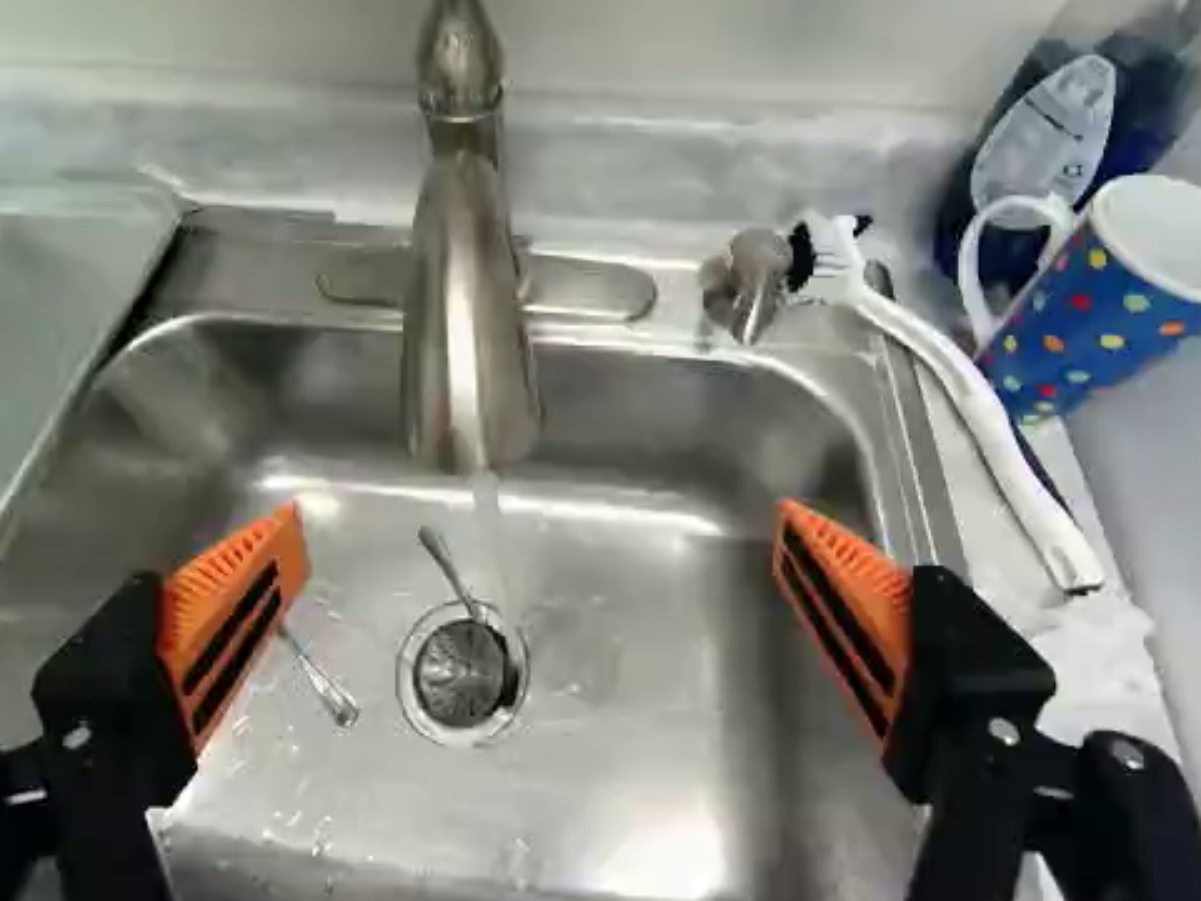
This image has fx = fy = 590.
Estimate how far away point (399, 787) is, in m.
0.48
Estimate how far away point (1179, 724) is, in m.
0.29
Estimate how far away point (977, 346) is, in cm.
39.7
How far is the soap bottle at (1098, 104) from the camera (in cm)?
31.5
